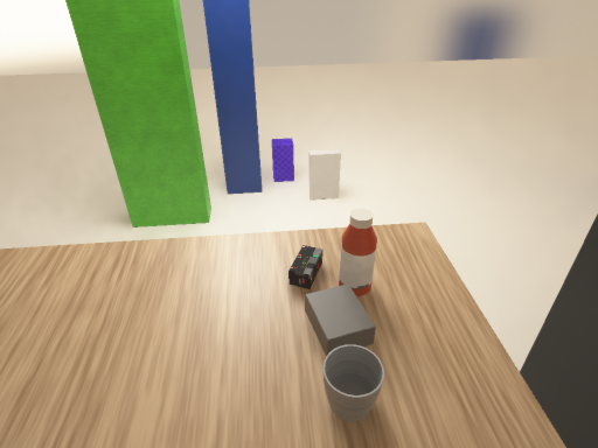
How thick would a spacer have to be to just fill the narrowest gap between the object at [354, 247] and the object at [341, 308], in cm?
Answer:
about 1.2 cm
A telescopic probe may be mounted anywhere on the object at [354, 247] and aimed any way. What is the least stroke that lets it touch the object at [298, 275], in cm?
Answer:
about 3.6 cm
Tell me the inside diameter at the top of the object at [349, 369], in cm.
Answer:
about 5.9 cm
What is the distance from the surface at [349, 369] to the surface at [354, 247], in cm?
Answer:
about 15.5 cm
